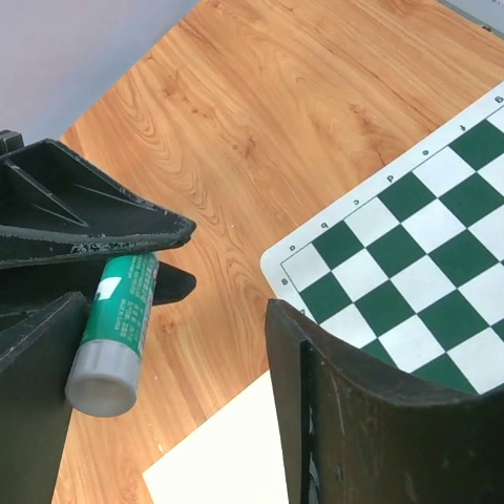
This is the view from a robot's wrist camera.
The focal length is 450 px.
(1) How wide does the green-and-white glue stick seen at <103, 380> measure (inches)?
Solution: 0.7 in.
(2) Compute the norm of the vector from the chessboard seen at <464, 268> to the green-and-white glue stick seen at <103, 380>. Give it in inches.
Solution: 13.6 in.
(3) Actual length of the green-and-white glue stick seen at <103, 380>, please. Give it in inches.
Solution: 2.1 in.
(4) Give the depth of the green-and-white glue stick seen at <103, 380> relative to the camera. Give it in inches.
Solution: 4.8 in.
